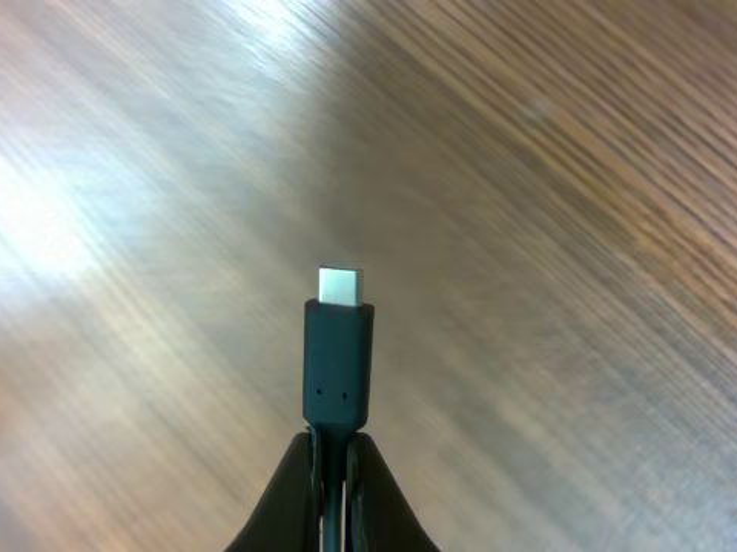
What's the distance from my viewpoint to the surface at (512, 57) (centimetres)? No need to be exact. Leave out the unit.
15
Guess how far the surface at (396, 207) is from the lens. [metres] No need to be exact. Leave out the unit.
0.16
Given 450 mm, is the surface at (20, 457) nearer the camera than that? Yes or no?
yes
